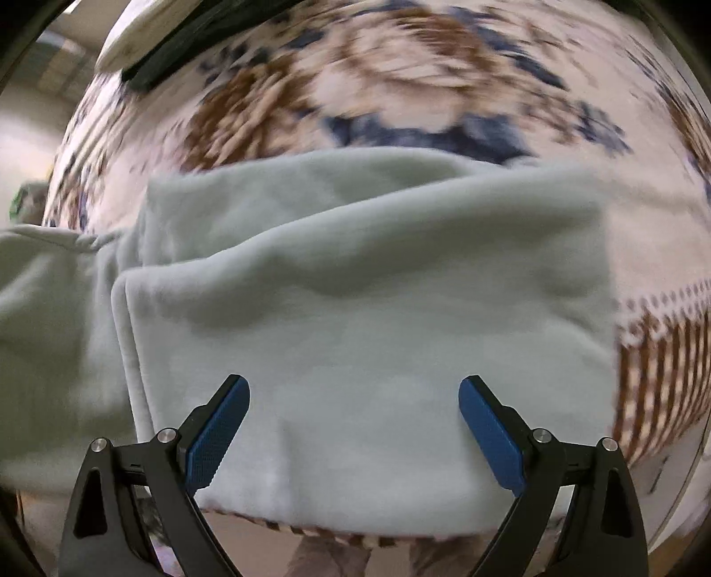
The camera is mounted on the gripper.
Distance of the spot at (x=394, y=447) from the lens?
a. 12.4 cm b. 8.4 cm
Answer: a
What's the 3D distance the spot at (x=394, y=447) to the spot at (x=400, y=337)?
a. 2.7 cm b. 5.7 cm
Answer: b
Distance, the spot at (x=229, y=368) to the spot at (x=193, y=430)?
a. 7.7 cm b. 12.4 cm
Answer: a
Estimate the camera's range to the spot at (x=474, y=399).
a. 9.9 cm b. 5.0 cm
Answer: a
